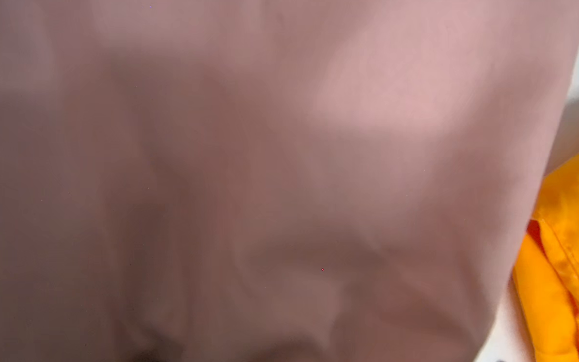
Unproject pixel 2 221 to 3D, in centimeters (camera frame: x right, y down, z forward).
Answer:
(-7.4, 1.0, 9.4)

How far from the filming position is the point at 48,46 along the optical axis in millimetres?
99

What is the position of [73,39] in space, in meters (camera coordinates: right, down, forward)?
(-0.059, -0.037, 0.100)

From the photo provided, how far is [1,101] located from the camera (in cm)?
9.5

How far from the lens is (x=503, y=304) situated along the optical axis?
143 mm

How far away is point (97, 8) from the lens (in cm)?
10.2

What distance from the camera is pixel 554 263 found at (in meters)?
0.127

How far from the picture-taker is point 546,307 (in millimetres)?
130

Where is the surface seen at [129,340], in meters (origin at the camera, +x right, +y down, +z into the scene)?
(-0.045, 0.043, 0.098)

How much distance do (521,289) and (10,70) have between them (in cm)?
19.6

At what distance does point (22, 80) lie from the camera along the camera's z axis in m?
0.097

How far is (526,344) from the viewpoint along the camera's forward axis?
14.7 centimetres

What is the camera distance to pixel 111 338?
0.097 meters
